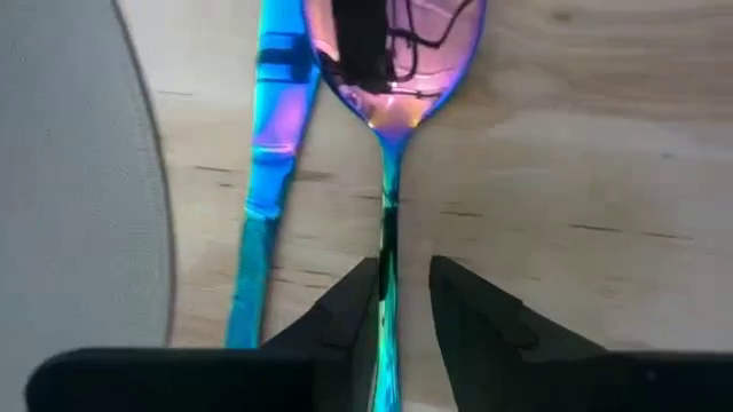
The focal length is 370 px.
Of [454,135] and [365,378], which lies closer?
[365,378]

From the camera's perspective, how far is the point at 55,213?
0.13 m

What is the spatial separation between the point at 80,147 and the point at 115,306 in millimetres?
59

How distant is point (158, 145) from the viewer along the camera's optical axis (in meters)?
0.12

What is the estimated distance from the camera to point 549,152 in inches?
3.89

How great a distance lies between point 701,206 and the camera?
0.312 ft

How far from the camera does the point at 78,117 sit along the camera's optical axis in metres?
0.12

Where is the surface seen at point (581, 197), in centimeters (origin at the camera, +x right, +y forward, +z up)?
(5.8, 10.0, 0.3)

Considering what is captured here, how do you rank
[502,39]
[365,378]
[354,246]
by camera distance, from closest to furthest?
1. [365,378]
2. [502,39]
3. [354,246]

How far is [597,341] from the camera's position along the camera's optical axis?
0.11 meters

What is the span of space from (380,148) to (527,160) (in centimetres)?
4.0

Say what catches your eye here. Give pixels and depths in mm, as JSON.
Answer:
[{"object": "iridescent spoon", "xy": [394, 69], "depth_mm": 94}]

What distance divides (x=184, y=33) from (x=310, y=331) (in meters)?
0.10

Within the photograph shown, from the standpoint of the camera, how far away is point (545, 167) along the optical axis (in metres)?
0.10

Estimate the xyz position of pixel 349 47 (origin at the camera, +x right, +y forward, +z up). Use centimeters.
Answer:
(-0.5, 9.5, 4.1)

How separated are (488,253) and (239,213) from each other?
78mm

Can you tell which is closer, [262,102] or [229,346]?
[262,102]

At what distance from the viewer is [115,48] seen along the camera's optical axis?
11.4cm
